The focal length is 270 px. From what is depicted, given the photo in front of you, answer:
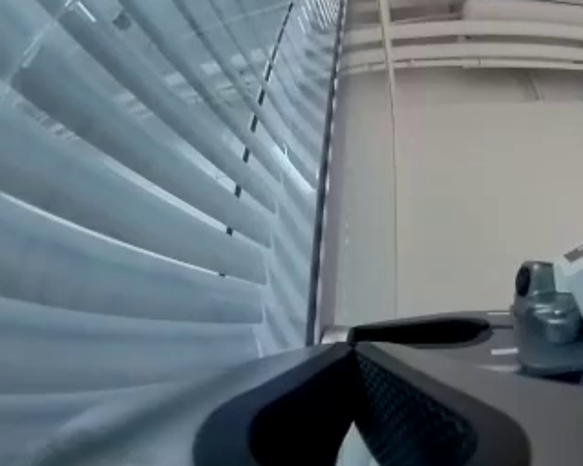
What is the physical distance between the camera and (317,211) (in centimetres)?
16.7

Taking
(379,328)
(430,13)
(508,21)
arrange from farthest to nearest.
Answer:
(430,13)
(508,21)
(379,328)

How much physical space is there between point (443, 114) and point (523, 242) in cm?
94.3

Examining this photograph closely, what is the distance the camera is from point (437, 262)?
1303mm

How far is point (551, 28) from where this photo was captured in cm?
89.2

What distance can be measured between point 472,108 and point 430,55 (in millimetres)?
520

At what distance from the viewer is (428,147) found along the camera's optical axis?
146.2cm

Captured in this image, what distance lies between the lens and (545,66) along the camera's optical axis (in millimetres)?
1099

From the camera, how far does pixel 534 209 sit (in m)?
1.187

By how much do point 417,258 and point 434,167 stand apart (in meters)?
0.553

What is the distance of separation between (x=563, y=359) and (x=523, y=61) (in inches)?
78.54

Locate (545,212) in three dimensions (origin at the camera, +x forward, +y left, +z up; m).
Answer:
(1.162, -1.423, 0.074)

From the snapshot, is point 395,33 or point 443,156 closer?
point 395,33

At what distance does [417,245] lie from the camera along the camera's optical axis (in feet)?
4.431

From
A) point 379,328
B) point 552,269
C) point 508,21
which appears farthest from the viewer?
point 508,21

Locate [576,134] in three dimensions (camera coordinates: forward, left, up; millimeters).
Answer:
(1173, -1890, 619)

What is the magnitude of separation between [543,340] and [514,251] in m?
1.544

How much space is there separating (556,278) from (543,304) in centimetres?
1.7

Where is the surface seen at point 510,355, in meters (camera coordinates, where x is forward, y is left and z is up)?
(0.088, -0.086, -0.054)

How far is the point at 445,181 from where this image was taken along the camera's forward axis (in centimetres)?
138.5

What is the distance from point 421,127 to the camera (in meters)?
1.508

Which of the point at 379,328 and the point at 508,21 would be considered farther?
the point at 508,21

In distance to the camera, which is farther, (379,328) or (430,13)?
(430,13)
